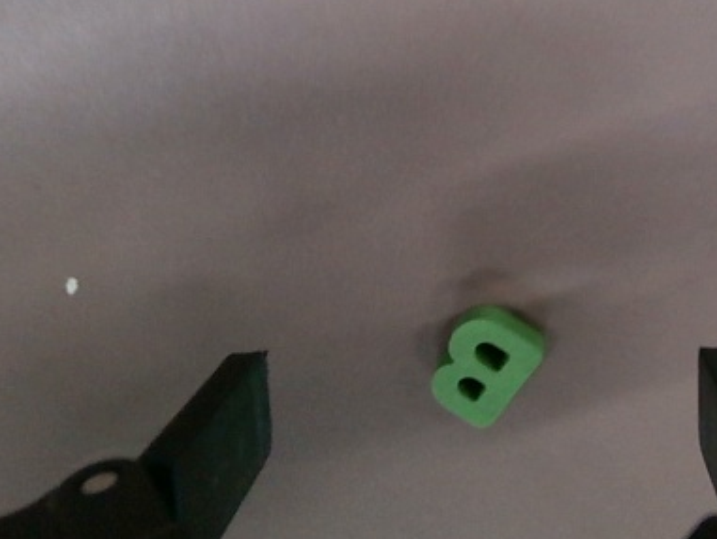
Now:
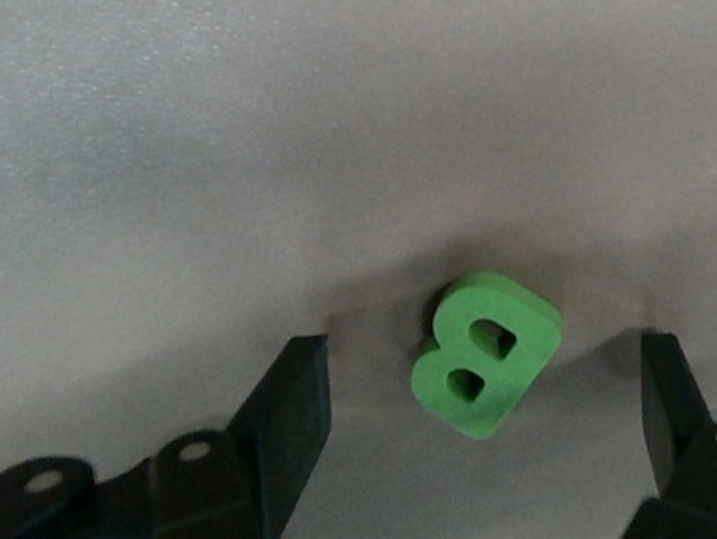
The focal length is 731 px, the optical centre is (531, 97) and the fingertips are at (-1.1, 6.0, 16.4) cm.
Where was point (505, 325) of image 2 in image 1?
[501, 347]
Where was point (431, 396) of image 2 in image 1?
[446, 397]
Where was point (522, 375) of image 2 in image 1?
[513, 382]
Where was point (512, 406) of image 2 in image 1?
[506, 403]
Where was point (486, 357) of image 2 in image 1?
[487, 369]
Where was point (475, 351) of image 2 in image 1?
[478, 365]
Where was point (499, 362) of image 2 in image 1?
[496, 373]
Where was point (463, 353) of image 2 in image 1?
[470, 366]
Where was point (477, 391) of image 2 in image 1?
[479, 393]
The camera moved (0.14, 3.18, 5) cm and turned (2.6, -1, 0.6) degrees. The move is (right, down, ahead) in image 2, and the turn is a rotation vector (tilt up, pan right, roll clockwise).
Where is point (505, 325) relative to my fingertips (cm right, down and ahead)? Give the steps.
Same point in image 1: (501, 347)
Lens distortion: small
With the camera's turn undone = (501, 347) rotated by (-2.6, 1, -0.6) degrees = (516, 385)
Disparity in y = 385 - 325 = 60 px
Pixels from centre = 385 - 97 = 288 px
Depth = (focal length × move down - pixels from centre × move ahead) / disparity = (731 × 3.18 - 288 × 5) / 60 = (2324.58 - 1440) / 60 = 884.58 / 60 = 14.7 cm
Right of the camera = (x - centre x) × depth / focal length = (505 - 531) × 14.7 / 731 = -0.5 cm
Down from the camera = (y - centre y) × depth / focal length = (325 - 97) × 14.7 / 731 = 4.6 cm
From the fingertips = (right, down, depth) - fingertips = (-0.5, 4.6, 14.7) - (-1.1, 6.0, 16.4) = (0.6, -1.4, -1.7) cm
Between the fingers? maybe
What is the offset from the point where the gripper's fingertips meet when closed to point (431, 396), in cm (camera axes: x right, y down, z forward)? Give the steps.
Same point in image 1: (446, 397)
Lens distortion: small
With the camera's turn undone = (446, 397) rotated by (-2.6, 1, -0.6) degrees = (461, 437)
Disparity in y = 437 - 396 = 41 px
Pixels from centre = 437 - 97 = 340 px
Depth = (focal length × move down - pixels from centre × move ahead) / disparity = (731 × 3.18 - 340 × 5) / 41 = (2324.58 - 1700) / 41 = 624.58 / 41 = 15.2 cm
Right of the camera = (x - centre x) × depth / focal length = (431 - 531) × 15.2 / 731 = -2.1 cm
Down from the camera = (y - centre y) × depth / focal length = (396 - 97) × 15.2 / 731 = 6.2 cm
From the fingertips = (right, down, depth) - fingertips = (-2.1, 6.2, 15.2) - (-1.1, 6.0, 16.4) = (-1.0, 0.2, -1.2) cm
Between the fingers? yes
